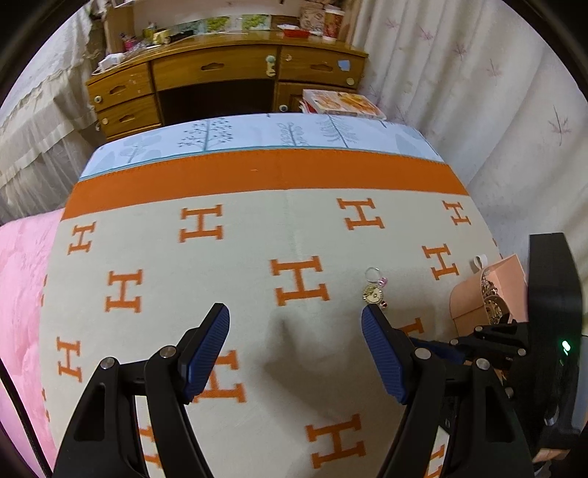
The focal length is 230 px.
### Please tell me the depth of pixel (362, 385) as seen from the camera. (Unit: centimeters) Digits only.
15.9

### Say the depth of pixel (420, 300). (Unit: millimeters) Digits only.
201

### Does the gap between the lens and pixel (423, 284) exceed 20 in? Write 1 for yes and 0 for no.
0

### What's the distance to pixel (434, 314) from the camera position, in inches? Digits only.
7.7

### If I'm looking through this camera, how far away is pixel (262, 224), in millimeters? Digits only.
225

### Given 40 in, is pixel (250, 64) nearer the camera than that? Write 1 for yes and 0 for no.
1

